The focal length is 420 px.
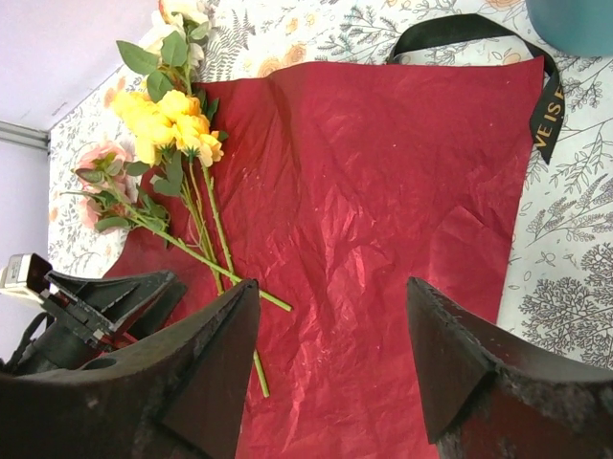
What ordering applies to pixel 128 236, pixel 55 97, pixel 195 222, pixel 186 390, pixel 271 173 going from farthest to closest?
pixel 55 97 → pixel 128 236 → pixel 195 222 → pixel 271 173 → pixel 186 390

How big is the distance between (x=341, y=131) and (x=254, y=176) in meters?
0.129

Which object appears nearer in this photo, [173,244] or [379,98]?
[379,98]

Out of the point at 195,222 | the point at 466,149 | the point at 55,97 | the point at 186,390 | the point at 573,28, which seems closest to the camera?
the point at 186,390

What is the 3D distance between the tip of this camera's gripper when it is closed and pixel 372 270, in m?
0.209

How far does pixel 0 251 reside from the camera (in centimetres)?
84.6

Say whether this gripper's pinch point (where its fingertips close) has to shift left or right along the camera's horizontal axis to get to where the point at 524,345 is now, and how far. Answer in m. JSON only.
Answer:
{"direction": "right", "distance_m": 0.036}

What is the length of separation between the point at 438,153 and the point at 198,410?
0.957 ft

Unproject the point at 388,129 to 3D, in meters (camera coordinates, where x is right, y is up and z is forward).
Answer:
(0.071, 0.087, 0.356)

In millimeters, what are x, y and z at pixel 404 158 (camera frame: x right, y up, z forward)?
(83, 60, 344)

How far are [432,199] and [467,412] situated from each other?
0.863ft

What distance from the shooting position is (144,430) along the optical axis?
63 mm

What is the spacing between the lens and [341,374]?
368mm

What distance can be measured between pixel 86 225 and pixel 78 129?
0.286 meters

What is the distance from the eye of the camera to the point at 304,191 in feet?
1.290

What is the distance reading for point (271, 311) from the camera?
430mm

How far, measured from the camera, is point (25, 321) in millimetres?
850

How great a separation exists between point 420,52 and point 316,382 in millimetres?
313

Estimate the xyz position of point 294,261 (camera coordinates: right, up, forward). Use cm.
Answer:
(-1.1, -3.2, 41.2)

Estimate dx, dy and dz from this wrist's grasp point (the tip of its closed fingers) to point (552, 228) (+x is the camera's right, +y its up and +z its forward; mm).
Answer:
(162, 21, 127)

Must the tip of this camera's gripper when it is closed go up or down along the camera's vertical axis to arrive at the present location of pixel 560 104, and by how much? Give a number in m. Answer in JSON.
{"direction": "up", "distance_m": 0.107}

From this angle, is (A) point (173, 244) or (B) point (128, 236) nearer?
(A) point (173, 244)

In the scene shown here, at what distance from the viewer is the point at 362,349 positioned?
35.6cm

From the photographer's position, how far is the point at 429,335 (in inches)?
4.31

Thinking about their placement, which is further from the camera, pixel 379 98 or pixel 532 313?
pixel 379 98

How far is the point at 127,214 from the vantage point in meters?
0.589

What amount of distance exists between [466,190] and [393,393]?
0.174 metres
